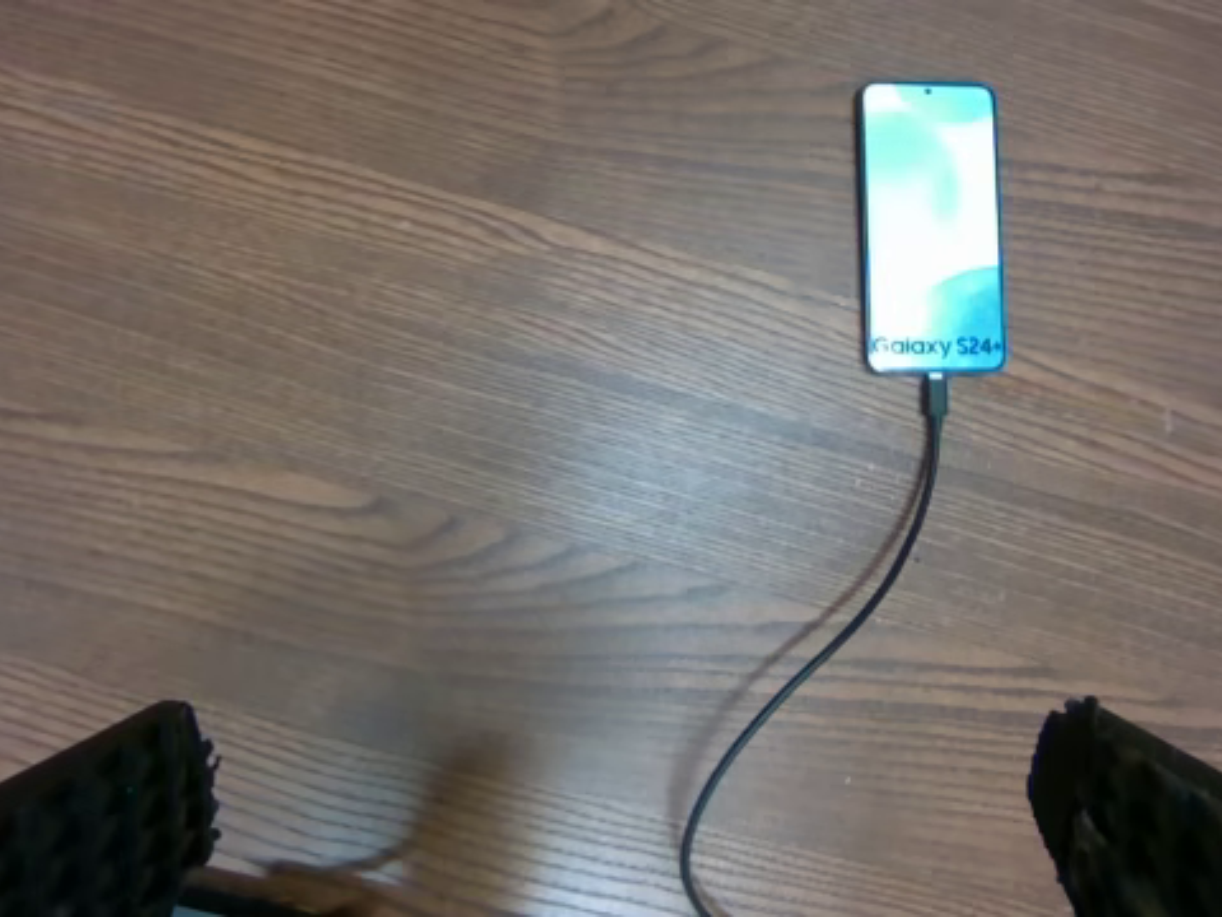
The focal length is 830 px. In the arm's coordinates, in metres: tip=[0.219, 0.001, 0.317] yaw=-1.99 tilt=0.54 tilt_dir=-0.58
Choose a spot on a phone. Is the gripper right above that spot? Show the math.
Phone: at (930, 194)
Where the gripper would land: (544, 577)
Offset right in the picture ≈ 0.201 m
Offset up in the picture ≈ 0.201 m
Picture right, in the arm's axes = (cos(yaw), sin(yaw)) = (cos(-1.99), sin(-1.99)) = (-0.407, -0.913)
Picture up, in the arm's axes = (-sin(yaw), cos(yaw)) = (0.913, -0.407)
Move = offset right * picture right + offset up * picture up = 0.201 * (-0.407, -0.913) + 0.201 * (0.913, -0.407) = (0.102, -0.265) m
Goal = tip + move = (0.219, 0.001) + (0.102, -0.265) = (0.321, -0.264) m
Distance to move = sqrt(0.102^2 + (-0.265)^2) = 0.284 m
Lined up (within 0.02 m)? 0.284 >= 0.02, so no
